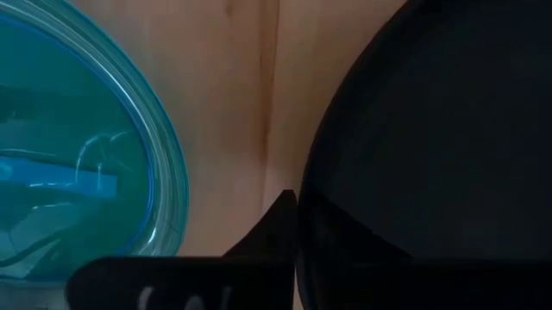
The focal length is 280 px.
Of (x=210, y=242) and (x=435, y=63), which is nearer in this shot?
(x=435, y=63)

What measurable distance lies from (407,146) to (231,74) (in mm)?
84

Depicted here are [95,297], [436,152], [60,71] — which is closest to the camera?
[95,297]

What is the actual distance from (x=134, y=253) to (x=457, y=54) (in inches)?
6.74

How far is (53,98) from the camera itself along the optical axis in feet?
0.356

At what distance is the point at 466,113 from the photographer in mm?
123

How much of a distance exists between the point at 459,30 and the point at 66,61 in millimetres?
153

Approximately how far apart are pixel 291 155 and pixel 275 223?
0.191 feet

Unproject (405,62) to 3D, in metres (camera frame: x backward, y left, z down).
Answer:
(-0.113, -0.052, -0.039)

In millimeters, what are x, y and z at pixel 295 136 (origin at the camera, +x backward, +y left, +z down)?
(-128, -8, -10)

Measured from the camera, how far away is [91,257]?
0.441 ft

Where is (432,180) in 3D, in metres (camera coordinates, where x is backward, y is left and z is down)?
(-0.133, -0.074, 0.011)

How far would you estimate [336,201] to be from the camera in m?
0.129

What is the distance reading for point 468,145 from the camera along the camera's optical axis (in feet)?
0.422

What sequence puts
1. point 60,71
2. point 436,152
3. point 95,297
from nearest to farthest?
point 95,297, point 60,71, point 436,152

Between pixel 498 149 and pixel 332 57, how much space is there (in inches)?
3.59

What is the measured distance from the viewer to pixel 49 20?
0.100 meters

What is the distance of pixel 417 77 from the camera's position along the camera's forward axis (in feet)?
0.378

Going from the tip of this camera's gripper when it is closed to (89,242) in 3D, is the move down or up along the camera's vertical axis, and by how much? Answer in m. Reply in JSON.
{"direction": "down", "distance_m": 0.021}

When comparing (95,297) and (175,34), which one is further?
(175,34)

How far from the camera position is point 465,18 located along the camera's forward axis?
0.356ft

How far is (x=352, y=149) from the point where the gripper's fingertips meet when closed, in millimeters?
35

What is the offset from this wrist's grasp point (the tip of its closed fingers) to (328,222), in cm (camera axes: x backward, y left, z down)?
(3.2, -0.4, -0.1)

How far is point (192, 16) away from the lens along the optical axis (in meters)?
0.106

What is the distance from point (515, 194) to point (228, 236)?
0.487 ft

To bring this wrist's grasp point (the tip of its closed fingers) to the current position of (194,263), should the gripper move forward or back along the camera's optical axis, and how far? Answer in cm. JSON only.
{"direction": "back", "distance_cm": 7.4}

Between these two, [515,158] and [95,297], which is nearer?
[95,297]
